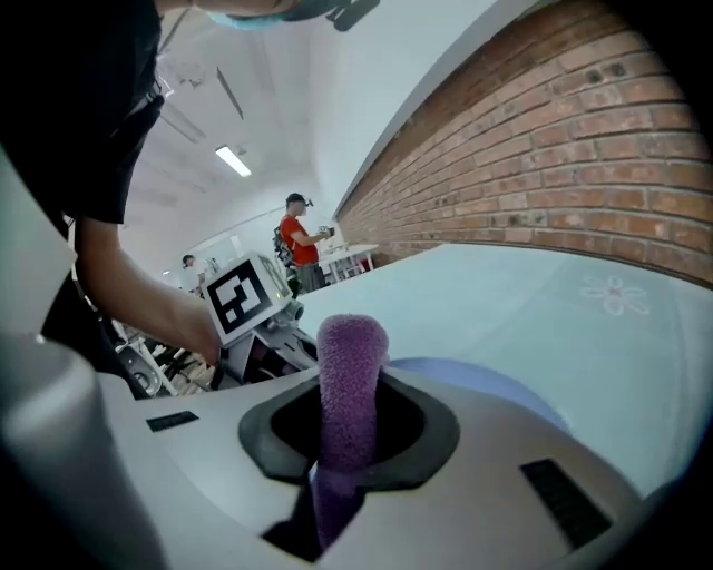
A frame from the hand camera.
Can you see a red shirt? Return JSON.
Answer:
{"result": true}
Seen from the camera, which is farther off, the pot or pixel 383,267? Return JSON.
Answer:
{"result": null}
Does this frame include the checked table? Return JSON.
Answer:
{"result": false}
